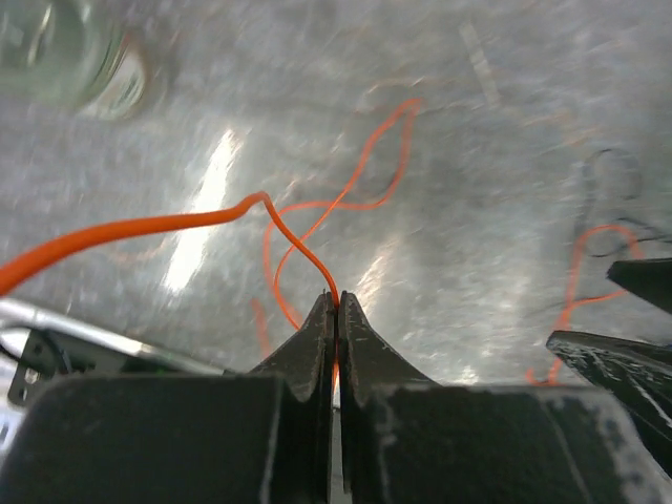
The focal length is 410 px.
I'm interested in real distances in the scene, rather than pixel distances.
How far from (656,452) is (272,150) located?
290 mm

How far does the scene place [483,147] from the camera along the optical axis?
1.113ft

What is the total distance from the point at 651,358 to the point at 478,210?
0.195 metres

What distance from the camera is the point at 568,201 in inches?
14.14

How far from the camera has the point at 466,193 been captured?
0.345m

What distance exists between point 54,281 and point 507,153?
0.377 metres

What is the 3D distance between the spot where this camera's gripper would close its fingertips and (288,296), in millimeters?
198

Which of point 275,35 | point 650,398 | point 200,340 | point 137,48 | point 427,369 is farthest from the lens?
point 427,369

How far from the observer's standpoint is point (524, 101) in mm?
336

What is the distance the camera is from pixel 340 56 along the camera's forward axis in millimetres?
310

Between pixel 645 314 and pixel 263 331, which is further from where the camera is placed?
pixel 645 314

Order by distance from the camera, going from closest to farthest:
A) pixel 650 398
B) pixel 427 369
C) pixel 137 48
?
pixel 650 398
pixel 137 48
pixel 427 369

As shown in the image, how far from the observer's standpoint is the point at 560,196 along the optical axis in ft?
1.172

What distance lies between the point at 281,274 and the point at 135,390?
30.6 centimetres

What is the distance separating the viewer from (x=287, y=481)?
4.5 centimetres

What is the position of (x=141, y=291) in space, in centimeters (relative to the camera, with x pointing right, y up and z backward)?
(-16.0, -3.0, -32.5)

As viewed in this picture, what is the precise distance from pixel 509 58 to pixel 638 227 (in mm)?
197

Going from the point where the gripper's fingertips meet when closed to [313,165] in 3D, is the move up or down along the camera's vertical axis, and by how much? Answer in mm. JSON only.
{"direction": "up", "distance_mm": 88}

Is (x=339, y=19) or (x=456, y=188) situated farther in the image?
(x=456, y=188)

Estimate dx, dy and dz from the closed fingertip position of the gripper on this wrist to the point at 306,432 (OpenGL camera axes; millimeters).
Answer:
(-2, -1, 102)

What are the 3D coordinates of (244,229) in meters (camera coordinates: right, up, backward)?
(-0.078, 0.019, -0.326)

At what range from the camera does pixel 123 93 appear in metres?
0.255

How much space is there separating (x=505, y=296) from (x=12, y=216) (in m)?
0.402

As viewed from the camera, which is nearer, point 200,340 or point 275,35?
point 275,35

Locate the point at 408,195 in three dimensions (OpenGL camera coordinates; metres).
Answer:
(0.054, 0.047, -0.339)

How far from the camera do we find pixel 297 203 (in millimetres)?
328

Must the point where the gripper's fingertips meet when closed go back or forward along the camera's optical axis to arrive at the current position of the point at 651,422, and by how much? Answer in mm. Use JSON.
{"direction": "forward", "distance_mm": 36}
